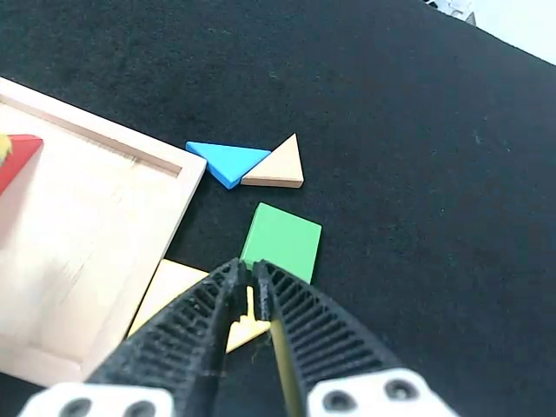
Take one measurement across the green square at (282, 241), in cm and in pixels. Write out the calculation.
Physical size ≈ 3.5 cm
Endpoints: (249, 231), (316, 253)
Apparent size = √((316 - 249)² + (253 - 231)²) = 71 px
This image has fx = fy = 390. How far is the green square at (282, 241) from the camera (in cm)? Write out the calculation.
Distance = focal length × physical size / apparent size = 390 × 3.5 / 71 = 19.2 cm
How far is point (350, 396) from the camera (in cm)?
7.5
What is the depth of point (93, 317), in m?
0.160
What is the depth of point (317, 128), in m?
0.241
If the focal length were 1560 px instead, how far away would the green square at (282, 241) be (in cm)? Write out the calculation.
Distance = focal length × physical size / apparent size = 1560 × 3.5 / 71 = 76.9 cm
